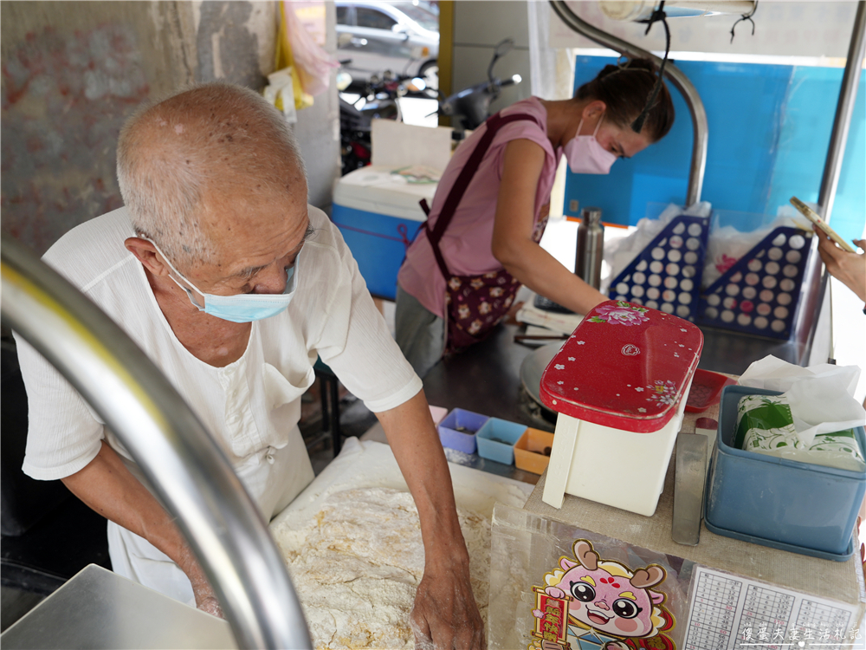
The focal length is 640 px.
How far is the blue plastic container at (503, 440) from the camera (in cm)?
155.3
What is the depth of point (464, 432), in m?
1.61
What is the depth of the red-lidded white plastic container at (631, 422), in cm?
80.2
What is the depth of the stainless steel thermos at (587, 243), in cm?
220.5
